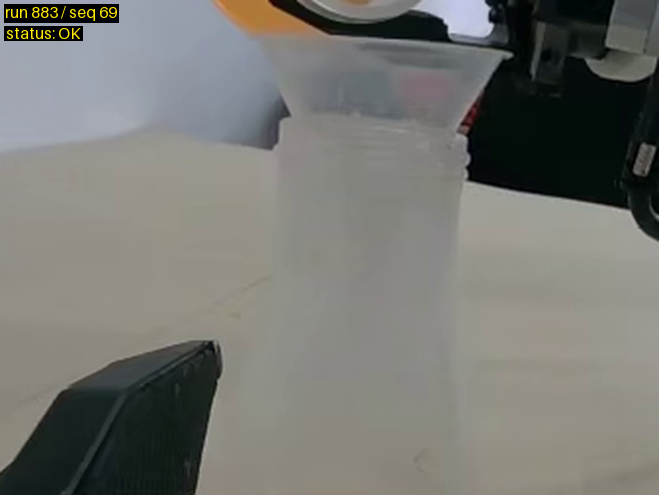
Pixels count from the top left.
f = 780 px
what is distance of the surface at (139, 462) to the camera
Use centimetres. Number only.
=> 7.4
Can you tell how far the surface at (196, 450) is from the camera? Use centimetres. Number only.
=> 9.1
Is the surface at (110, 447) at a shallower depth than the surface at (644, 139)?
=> yep
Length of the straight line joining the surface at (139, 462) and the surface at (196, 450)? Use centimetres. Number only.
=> 1.8
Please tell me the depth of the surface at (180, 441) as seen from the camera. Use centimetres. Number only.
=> 8.6
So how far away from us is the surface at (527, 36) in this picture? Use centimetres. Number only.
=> 22.4
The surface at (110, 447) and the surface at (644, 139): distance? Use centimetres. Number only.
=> 19.8
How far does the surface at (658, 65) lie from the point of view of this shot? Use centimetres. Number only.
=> 22.1
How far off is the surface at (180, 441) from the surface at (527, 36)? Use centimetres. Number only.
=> 17.7
